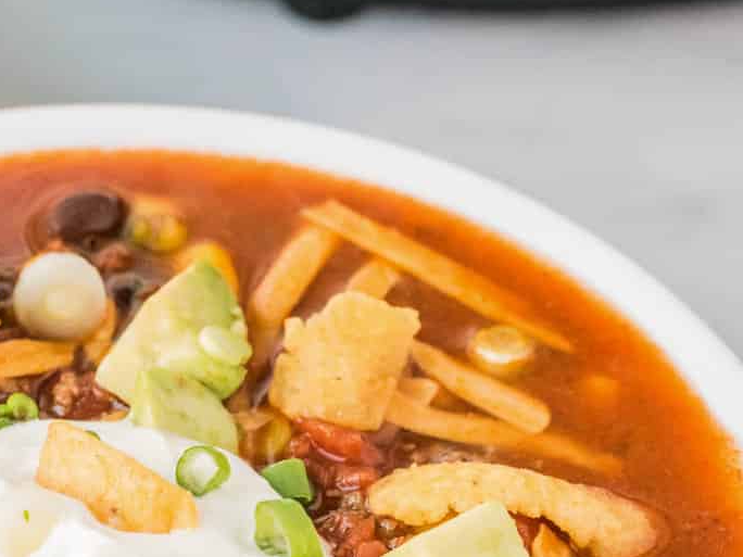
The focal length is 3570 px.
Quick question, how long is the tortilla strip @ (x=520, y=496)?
around 3.5 centimetres
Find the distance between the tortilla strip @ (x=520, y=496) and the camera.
It's 44.0 centimetres away.
